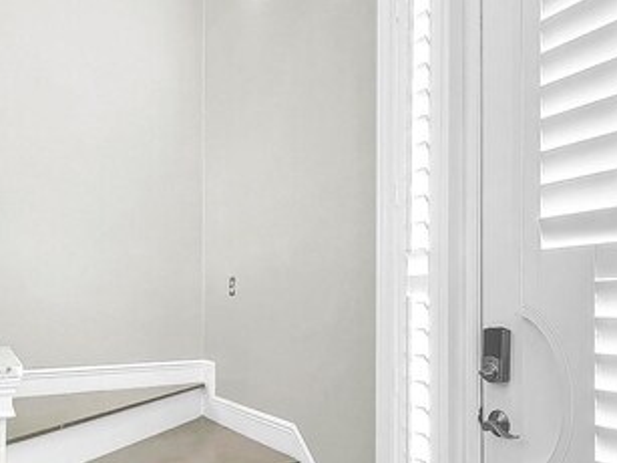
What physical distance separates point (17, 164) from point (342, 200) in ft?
5.16

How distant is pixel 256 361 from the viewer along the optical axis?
2.59 metres

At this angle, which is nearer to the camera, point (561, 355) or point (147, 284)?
point (561, 355)

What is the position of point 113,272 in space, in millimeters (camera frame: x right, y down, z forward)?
(-908, 214, 2999)

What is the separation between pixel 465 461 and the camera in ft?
4.76

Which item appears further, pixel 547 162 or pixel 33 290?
pixel 33 290

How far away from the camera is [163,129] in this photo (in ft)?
10.5

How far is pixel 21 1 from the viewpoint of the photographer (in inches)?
115

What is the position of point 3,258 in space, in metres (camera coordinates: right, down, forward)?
(-1.30, 0.14, 2.79)

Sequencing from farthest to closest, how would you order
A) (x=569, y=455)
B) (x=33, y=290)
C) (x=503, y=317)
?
(x=33, y=290) > (x=503, y=317) > (x=569, y=455)

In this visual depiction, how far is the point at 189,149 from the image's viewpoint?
3246 mm

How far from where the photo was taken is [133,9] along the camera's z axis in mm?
3160

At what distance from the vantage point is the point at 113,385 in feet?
9.57

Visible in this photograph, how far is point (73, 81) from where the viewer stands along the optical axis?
9.82ft

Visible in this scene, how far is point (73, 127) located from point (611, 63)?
2.46 metres

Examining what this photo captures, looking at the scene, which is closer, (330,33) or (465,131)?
(465,131)

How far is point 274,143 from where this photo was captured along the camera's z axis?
2569 millimetres

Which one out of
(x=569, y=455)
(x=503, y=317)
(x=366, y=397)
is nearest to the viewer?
(x=569, y=455)

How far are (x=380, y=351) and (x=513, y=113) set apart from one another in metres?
0.78

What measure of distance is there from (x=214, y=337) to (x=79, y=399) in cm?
67

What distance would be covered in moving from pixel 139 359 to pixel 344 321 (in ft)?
4.55

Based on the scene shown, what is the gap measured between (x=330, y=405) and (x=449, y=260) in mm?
808

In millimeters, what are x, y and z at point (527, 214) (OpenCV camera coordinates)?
(495, -36, 1313)
